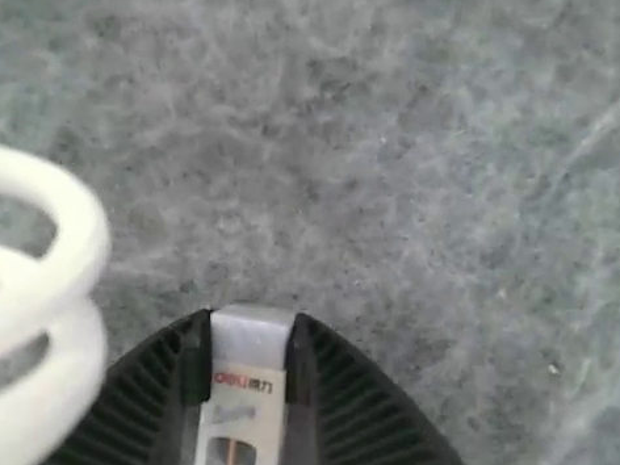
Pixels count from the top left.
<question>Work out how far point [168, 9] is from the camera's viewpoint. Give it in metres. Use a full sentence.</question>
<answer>Point [168, 9] appears at a camera distance of 0.125 meters.</answer>
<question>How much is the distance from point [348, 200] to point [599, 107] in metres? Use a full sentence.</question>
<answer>Going straight from point [348, 200] to point [599, 107] covers 0.054 meters.</answer>
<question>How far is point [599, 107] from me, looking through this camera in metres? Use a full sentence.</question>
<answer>The camera depth at point [599, 107] is 0.125 meters.</answer>
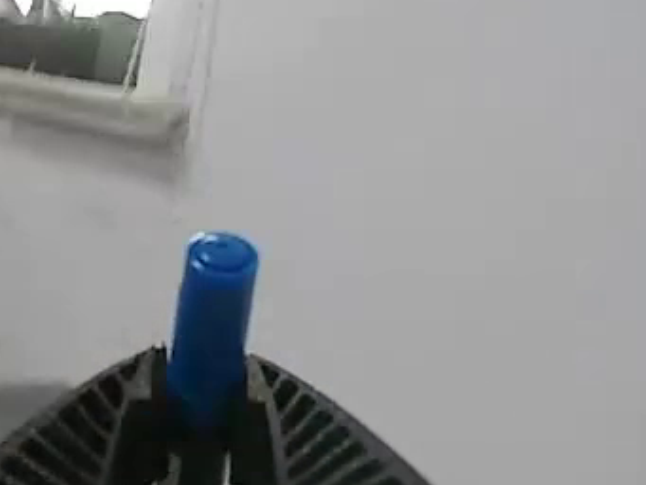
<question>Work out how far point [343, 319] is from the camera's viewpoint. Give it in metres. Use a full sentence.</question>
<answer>Point [343, 319] appears at a camera distance of 0.500 meters.</answer>
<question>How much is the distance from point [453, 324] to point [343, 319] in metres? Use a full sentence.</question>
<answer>Going straight from point [453, 324] to point [343, 319] covers 0.069 meters.</answer>
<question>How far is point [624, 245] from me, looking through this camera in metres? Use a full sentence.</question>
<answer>The camera depth at point [624, 245] is 0.411 meters.</answer>
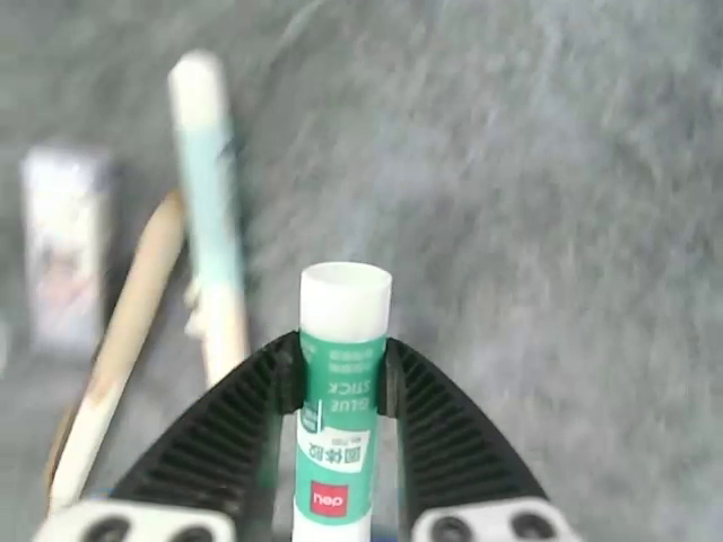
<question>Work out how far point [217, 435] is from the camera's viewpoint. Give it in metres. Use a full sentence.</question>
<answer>Point [217, 435] appears at a camera distance of 0.094 meters.</answer>
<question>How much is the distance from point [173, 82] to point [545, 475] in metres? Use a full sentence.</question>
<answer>Going straight from point [173, 82] to point [545, 475] covers 0.176 meters.</answer>
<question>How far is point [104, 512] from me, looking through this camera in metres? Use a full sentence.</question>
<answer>The camera depth at point [104, 512] is 0.072 meters.</answer>
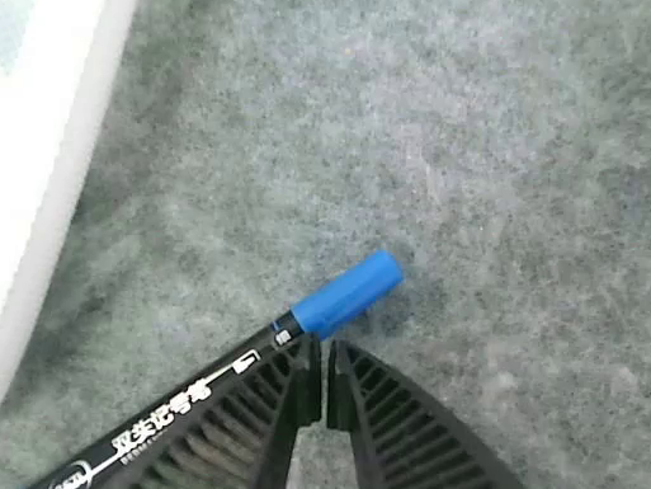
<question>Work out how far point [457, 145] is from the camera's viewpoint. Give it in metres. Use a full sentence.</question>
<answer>Point [457, 145] appears at a camera distance of 0.140 meters.</answer>
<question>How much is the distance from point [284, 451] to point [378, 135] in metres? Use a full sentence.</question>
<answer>Going straight from point [284, 451] to point [378, 135] covers 0.077 meters.</answer>
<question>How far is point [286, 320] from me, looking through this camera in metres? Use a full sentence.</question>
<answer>The camera depth at point [286, 320] is 0.128 meters.</answer>
